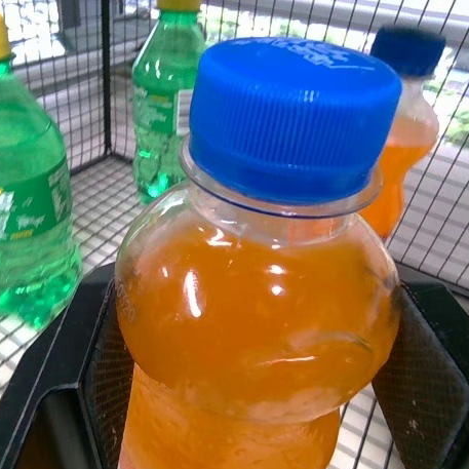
[request] A time-of-flight sensor at the camera times light round trips. Which gives the shorter round trip: the blue cap at [260, 91] or the green plastic bottle at [168, 56]?
[reply] the blue cap
[request] Were the green plastic bottle at [168, 56] swapped with the blue cap at [260, 91], would the green plastic bottle at [168, 56] move toward the right side of the frame?
[reply] yes
[request] Comparing closeness to the camera, which of these claims is accurate: the blue cap at [260, 91] is nearer or the green plastic bottle at [168, 56] is nearer?
[reply] the blue cap is nearer
